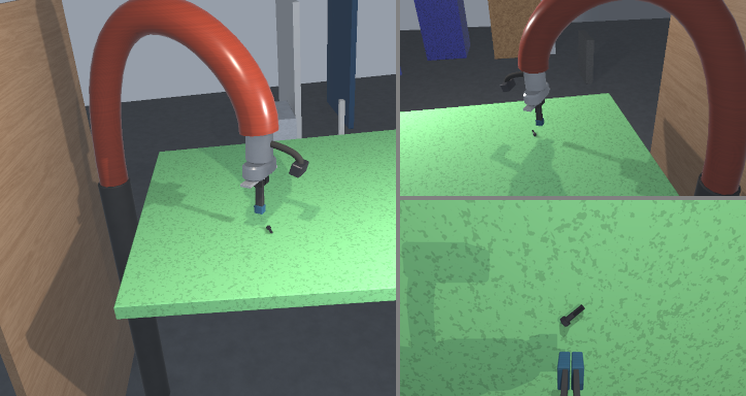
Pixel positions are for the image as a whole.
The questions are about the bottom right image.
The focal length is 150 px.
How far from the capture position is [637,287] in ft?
0.483

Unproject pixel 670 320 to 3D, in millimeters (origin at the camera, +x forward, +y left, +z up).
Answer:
(160, -101, -23)

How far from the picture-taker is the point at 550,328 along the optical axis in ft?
0.510

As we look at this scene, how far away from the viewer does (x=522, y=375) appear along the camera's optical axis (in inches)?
6.75

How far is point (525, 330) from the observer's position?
15.5 centimetres

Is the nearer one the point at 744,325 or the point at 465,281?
the point at 465,281

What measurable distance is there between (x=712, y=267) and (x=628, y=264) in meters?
0.082

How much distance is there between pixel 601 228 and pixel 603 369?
147mm

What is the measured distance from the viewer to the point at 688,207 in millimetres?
128

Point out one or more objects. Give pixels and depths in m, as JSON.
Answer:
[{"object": "bolt", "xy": [571, 316], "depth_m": 0.145}]

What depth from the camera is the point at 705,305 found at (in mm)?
157

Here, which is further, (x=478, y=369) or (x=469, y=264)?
(x=478, y=369)

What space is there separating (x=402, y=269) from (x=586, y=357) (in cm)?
18.7

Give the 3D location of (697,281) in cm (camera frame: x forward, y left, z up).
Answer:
(14.9, -12.0, 1.6)

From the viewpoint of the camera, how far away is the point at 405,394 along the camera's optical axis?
0.171 metres

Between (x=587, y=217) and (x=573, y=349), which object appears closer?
(x=587, y=217)

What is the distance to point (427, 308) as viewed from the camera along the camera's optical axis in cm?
14.3

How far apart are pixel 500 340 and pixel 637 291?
0.475ft
